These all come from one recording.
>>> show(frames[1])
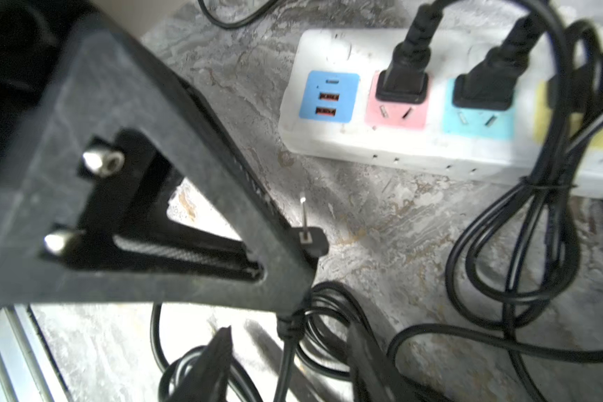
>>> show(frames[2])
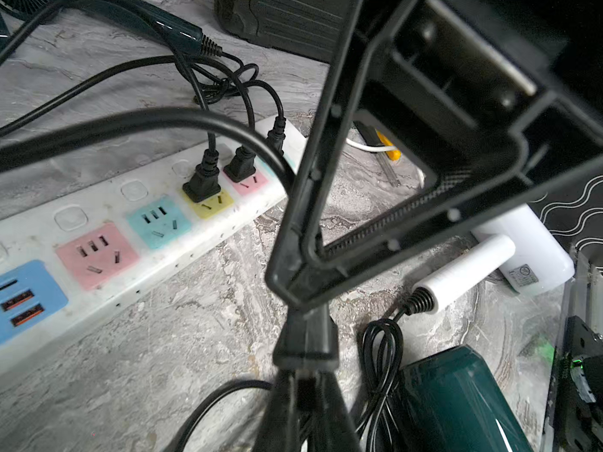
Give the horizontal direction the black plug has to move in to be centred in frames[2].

Right

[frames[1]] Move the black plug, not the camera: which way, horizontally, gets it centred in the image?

Left

